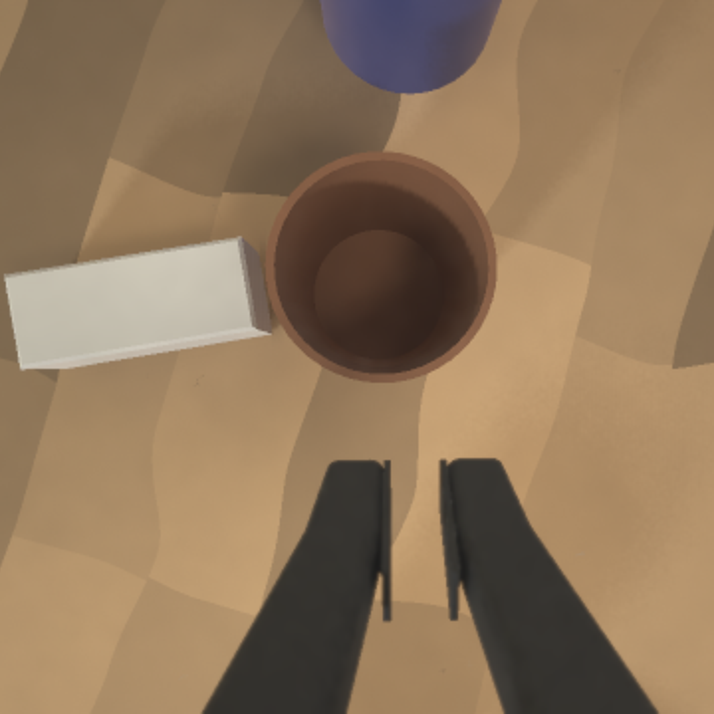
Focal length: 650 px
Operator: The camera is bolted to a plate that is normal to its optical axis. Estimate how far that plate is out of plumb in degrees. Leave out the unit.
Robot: 89
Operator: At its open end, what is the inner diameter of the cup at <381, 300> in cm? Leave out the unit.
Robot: 6.1
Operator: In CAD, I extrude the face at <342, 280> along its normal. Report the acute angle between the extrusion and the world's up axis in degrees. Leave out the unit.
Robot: 0
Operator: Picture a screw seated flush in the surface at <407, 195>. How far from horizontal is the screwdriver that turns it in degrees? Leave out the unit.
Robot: 3
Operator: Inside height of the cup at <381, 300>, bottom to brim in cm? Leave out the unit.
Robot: 7.7
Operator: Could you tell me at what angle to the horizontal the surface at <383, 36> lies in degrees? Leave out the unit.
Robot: 90
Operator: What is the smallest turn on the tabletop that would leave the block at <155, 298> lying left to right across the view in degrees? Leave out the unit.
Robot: 10
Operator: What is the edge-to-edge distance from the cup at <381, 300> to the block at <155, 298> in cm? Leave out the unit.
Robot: 1.4
